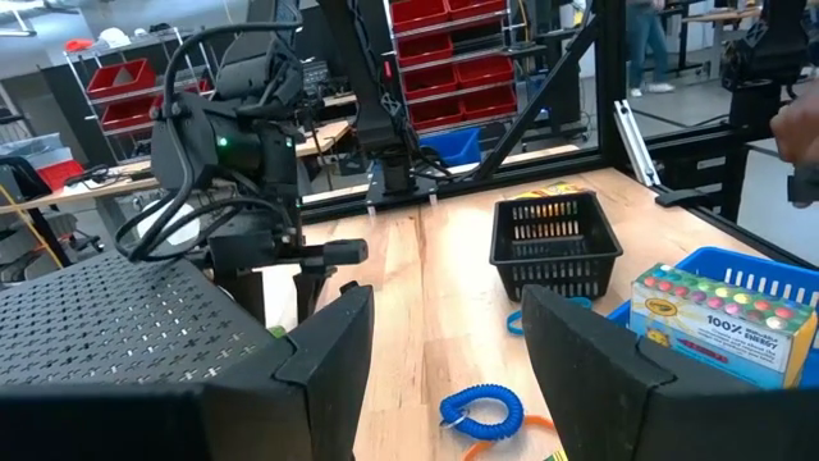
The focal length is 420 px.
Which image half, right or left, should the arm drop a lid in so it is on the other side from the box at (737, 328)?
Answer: left
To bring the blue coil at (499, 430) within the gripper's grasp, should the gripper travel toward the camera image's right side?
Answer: yes
